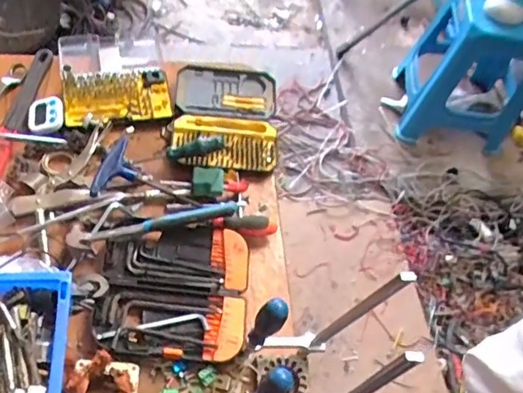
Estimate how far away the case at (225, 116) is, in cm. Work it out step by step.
Opposite edges: (171, 129), (276, 130)
Physical size ~ 19.5 cm
Apparent size = sqrt((276 - 171)**2 + (130 - 129)**2) = 105 px
Focal length ~ 510 px
Distance from the camera = focal length * physical size / apparent size = 510 * 19.5 / 105 = 94.7 cm
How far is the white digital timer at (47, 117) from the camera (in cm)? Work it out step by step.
Opposite edges: (46, 97), (46, 134)
Physical size ~ 6.5 cm
Apparent size = 134 - 97 = 37 px
Distance from the camera = focal length * physical size / apparent size = 510 * 6.5 / 37 = 89.6 cm
